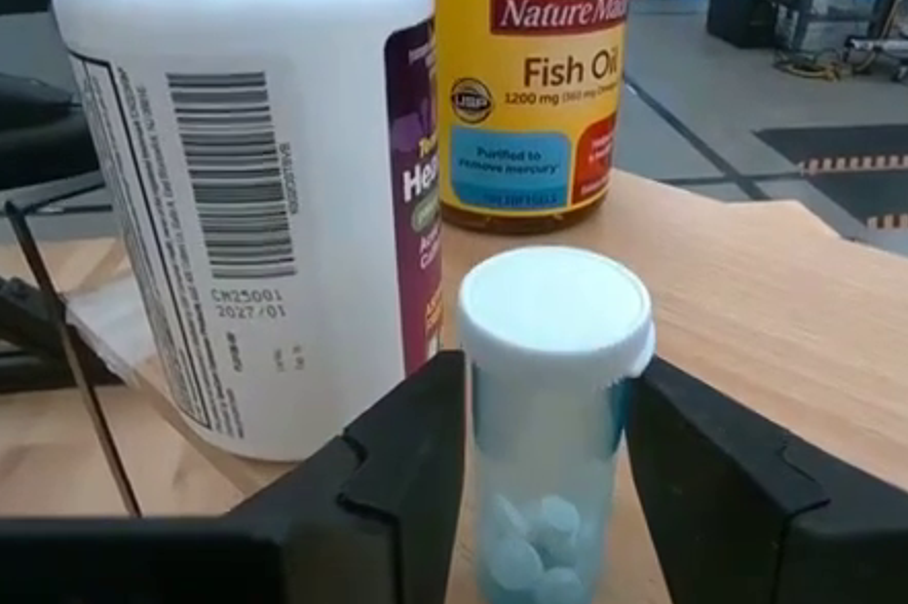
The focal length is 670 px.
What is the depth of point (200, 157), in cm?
10.8
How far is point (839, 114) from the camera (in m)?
3.310
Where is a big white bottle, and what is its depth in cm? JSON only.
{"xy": [237, 155], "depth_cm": 10.7}
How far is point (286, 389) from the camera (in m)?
0.134
